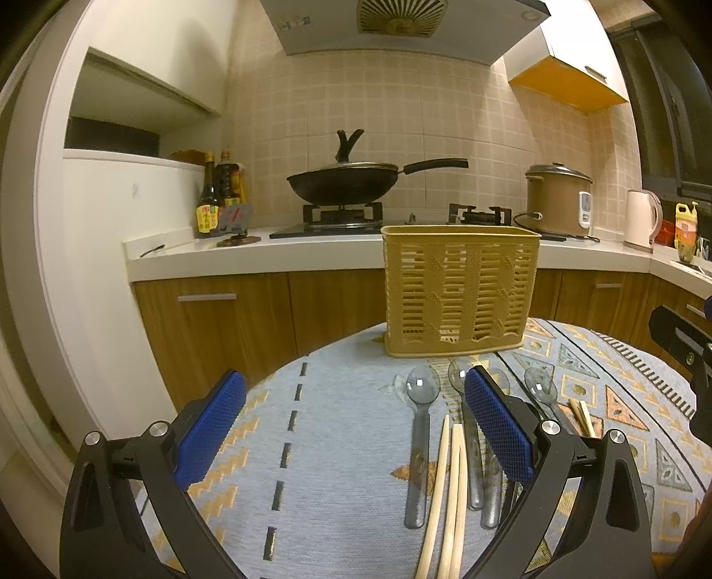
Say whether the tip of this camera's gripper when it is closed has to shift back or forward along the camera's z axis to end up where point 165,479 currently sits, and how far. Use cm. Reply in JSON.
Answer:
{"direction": "back", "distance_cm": 8.8}

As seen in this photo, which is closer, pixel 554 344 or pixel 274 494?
pixel 274 494

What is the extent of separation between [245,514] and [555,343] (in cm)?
38.9

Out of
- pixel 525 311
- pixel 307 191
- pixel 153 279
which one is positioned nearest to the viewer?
pixel 525 311

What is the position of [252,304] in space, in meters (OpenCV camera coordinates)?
(-0.195, 0.018, 0.497)

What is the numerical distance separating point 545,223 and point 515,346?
0.686 m

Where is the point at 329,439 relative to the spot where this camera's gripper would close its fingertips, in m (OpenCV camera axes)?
(-0.021, 0.084, 0.071)

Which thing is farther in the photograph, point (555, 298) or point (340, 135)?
point (340, 135)

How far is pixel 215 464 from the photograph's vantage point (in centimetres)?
16.8

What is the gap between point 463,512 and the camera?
124 millimetres

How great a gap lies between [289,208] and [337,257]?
0.632m

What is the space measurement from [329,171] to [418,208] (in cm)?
51.2

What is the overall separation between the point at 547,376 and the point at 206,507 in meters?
0.342

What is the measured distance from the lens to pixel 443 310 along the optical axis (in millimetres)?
287

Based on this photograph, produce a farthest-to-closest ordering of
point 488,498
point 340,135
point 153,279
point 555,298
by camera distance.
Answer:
1. point 340,135
2. point 555,298
3. point 153,279
4. point 488,498

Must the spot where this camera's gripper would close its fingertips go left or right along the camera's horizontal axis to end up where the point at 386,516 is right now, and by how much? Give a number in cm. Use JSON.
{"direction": "right", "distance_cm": 2.0}

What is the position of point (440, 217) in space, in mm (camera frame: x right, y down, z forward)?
(330, -302, 1001)

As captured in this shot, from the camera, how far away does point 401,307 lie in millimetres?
293

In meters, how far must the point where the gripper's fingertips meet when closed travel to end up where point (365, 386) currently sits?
0.148

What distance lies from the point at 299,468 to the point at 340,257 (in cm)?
34.5

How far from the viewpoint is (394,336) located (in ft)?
1.008

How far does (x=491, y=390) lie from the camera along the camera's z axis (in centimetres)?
8.6

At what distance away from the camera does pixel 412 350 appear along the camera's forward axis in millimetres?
308

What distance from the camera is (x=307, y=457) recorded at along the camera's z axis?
18.3cm

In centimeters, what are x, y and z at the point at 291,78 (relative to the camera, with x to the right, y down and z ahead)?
(-25.5, -85.8, 81.6)

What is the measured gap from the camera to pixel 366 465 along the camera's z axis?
17.5cm

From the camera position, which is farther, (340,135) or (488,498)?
(340,135)
